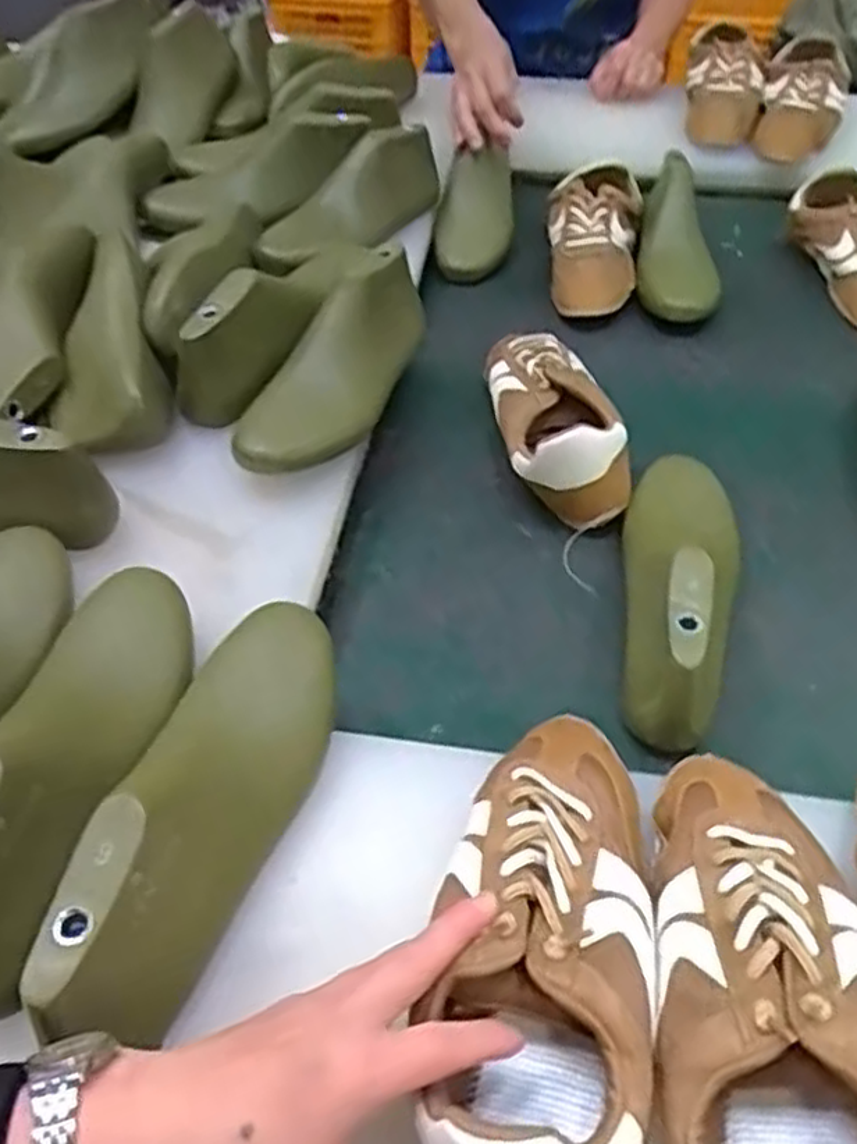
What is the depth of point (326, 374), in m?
0.668
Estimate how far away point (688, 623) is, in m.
0.574
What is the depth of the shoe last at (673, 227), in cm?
95.7
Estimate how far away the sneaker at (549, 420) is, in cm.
75.2
